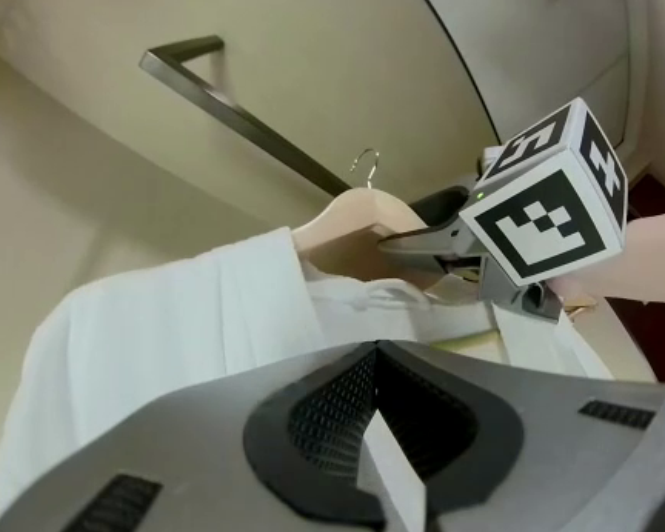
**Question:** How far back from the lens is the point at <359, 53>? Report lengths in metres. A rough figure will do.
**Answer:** It's 0.29 meters away.

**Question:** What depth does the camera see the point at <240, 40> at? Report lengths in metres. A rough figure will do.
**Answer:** Somewhere near 0.26 meters.

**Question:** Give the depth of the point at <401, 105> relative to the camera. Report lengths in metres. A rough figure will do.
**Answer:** Roughly 0.36 meters from the viewpoint.

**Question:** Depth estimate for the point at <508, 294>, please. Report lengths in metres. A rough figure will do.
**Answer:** That's 0.14 meters.

